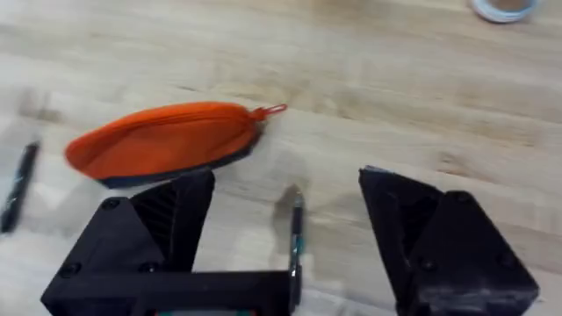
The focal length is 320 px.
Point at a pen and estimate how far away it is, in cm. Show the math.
Location: (12, 206)
Edge pixels: (3, 233), (36, 141)
Size in the image = √((36 - 3)² + (233 - 141)²) = 98 px
Actual size ≈ 13.6 cm
Distance = focal length × actual size / size in the image = 320 × 13.6 / 98 = 44.4 cm
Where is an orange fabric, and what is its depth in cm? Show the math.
Location: (174, 137)
Edge pixels: (67, 157), (256, 122)
Size in the image = √((256 - 67)² + (157 - 122)²) = 192 px
Actual size ≈ 22.3 cm
Distance = focal length × actual size / size in the image = 320 × 22.3 / 192 = 37.2 cm
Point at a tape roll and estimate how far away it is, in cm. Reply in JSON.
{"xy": [498, 16], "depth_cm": 42.4}
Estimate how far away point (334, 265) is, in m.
0.403
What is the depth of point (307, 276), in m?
0.404
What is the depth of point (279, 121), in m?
0.441
